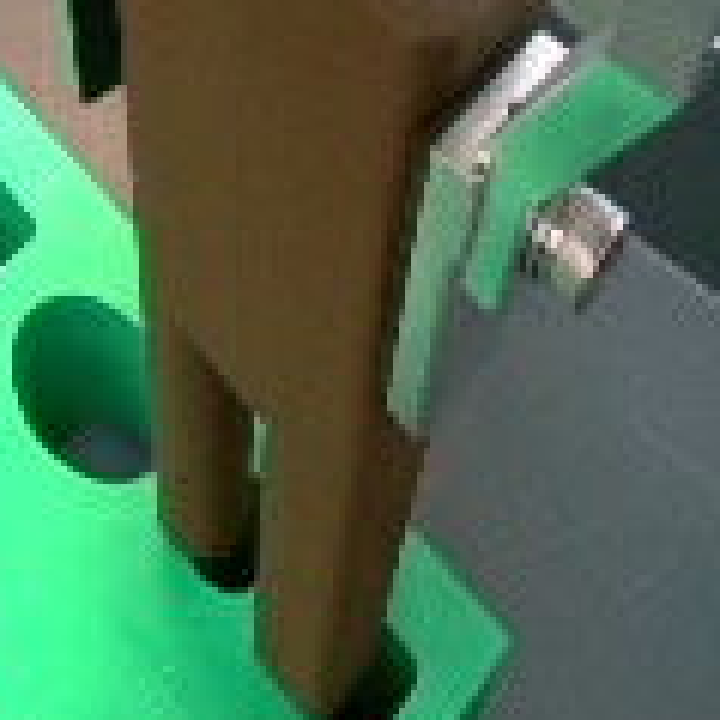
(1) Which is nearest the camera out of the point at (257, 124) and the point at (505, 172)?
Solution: point at (505, 172)
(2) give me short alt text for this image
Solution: Close-up of a brown two-pronged part at the holes of a bright green plate.
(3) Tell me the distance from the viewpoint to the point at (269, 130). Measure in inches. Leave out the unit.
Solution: 5.0
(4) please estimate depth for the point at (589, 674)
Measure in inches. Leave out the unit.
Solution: 11.4
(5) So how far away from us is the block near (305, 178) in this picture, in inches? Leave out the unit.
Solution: 4.9
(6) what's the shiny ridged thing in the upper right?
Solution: a metal screw head or similar fastener
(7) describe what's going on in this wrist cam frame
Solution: A brown part with two prongs is over a bright green plate, with the prongs at or in openings in the plate. A metal and green bracket with a ridged metal fastener sits against the brown part on the right. The surface beyond the plate is dark grey.
